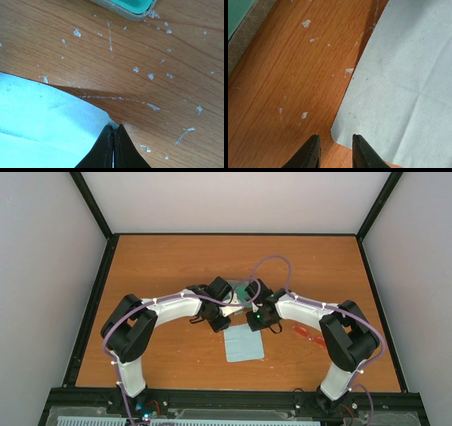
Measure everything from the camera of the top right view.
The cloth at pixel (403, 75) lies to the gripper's right.
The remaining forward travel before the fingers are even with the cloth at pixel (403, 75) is 3.7 centimeters.
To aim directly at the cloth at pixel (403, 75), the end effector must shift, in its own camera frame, up.
